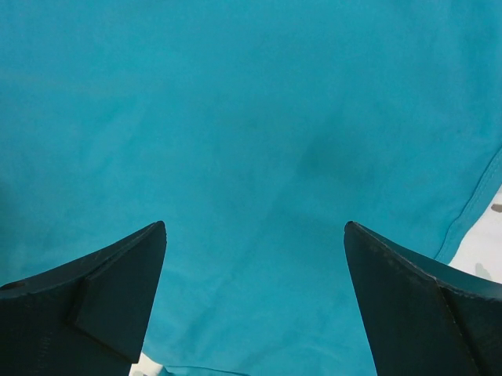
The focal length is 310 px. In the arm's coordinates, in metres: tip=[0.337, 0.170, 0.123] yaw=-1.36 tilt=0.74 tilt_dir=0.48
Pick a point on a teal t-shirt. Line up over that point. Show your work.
Teal t-shirt: at (256, 125)
Where the gripper would land: (286, 193)
Offset right in the picture: about -0.024 m
Offset up in the picture: about 0.054 m
Picture right, in the arm's axes = (cos(yaw), sin(yaw)) = (cos(-1.36), sin(-1.36)) = (0.209, -0.978)
Picture up, in the arm's axes = (-sin(yaw), cos(yaw)) = (0.978, 0.209)
Move = offset right * picture right + offset up * picture up = -0.024 * (0.209, -0.978) + 0.054 * (0.978, 0.209) = (0.048, 0.035) m
Target = tip + move = (0.337, 0.170) + (0.048, 0.035) = (0.385, 0.205) m
Distance to move = sqrt(0.048^2 + 0.035^2) = 0.059 m
Already lined up (within 0.02 m)? 0.059 >= 0.02, so no
